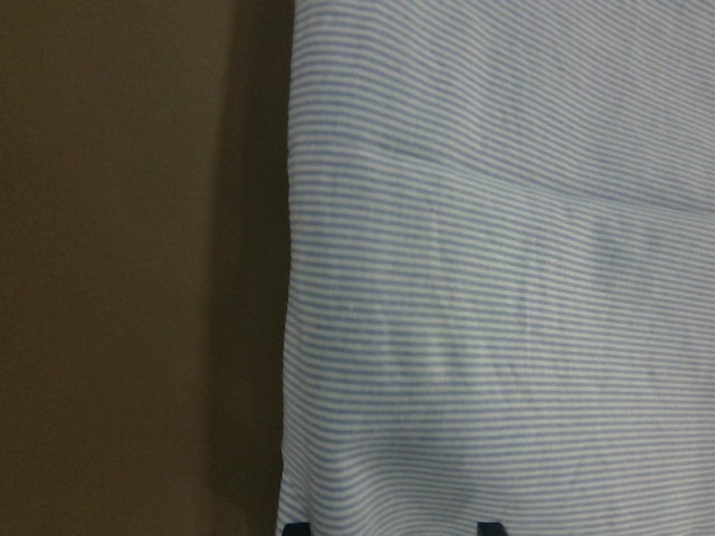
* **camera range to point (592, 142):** 187 mm
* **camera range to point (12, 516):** 139 mm
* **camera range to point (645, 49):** 197 mm
